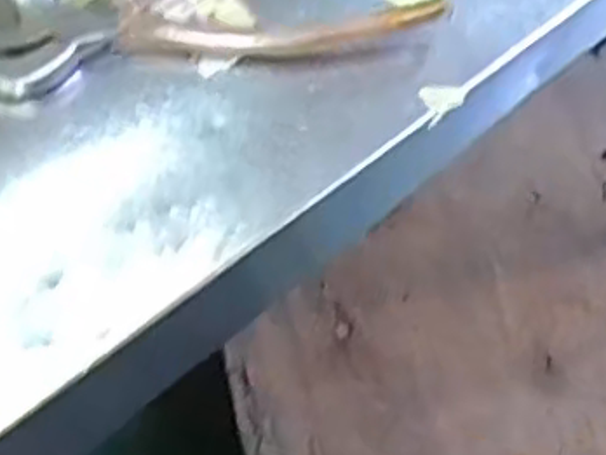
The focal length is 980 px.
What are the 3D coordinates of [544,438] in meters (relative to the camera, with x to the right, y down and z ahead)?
(0.229, 0.200, 0.935)

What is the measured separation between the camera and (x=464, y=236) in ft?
3.407

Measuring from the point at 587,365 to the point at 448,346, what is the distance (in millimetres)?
142

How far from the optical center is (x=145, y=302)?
0.350 m

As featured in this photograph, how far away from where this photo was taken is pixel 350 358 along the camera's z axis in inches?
38.63

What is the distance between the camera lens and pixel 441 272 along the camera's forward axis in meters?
1.008

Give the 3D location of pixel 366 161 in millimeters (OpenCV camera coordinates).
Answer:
(25, -26, 382)

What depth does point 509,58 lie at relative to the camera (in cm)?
41.4

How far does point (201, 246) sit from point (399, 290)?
64.1 centimetres

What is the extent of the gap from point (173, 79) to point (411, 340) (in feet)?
2.065

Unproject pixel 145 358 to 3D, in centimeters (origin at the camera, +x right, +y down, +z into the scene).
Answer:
(-5.8, 4.8, 35.8)

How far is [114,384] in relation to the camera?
354 millimetres

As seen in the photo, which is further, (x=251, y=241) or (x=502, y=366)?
(x=502, y=366)

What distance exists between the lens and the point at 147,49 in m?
0.389

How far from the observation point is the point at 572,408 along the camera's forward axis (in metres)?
0.956

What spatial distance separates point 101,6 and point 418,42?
0.128m

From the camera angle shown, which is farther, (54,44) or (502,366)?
(502,366)

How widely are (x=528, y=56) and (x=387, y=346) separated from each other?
579 millimetres

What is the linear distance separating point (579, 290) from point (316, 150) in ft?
2.333

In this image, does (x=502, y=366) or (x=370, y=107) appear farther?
(x=502, y=366)

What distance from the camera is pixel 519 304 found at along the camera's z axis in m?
1.010
